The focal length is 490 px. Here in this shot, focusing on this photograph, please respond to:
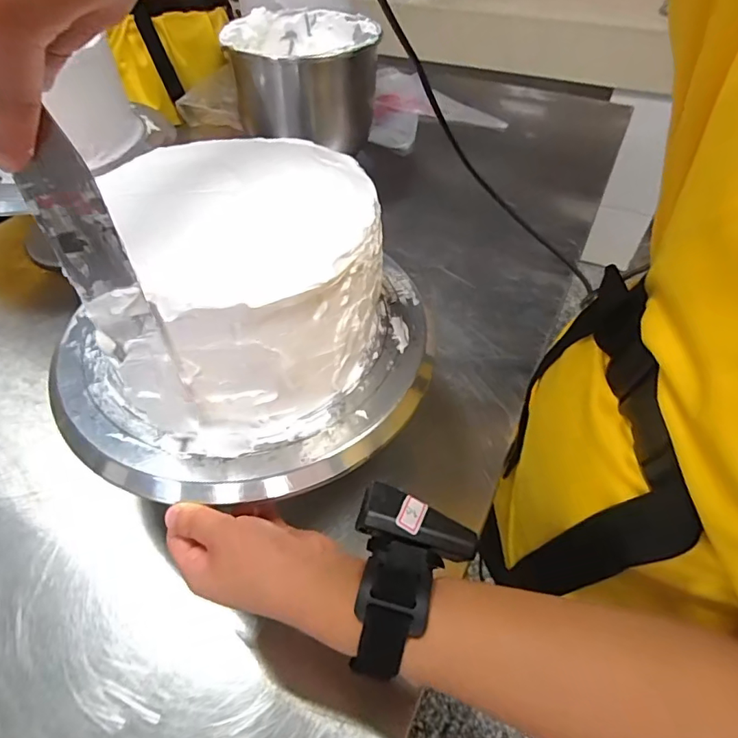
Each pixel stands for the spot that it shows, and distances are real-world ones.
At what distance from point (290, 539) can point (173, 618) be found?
0.547 ft

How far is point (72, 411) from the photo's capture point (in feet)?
1.078

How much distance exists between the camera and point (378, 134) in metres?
0.884

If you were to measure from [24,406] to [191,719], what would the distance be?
0.346 m

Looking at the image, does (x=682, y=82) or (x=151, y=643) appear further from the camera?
(x=151, y=643)

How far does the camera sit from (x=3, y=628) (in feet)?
1.198

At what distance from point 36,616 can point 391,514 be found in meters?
0.295

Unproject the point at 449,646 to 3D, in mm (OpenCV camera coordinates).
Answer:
(38, 132, 239)

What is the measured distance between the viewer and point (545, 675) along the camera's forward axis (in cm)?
22.6

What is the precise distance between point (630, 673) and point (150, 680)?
311mm

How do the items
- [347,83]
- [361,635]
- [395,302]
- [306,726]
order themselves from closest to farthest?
[361,635], [306,726], [395,302], [347,83]

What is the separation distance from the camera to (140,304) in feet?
0.804

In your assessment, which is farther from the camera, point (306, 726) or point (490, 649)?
point (306, 726)

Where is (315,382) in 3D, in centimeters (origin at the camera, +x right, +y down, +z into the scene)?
(-3.5, 0.8, 31.6)

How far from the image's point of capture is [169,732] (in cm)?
33.0

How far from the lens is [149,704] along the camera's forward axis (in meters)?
0.340

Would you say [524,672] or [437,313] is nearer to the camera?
[524,672]

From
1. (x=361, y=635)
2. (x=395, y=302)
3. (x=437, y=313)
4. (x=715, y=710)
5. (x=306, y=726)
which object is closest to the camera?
(x=715, y=710)

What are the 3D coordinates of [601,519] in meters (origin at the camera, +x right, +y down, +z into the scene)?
(0.132, 0.085, 0.285)

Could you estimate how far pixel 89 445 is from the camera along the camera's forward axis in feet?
1.039

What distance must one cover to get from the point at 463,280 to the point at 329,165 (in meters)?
0.337

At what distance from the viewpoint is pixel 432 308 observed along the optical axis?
596mm

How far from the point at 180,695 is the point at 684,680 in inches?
12.19
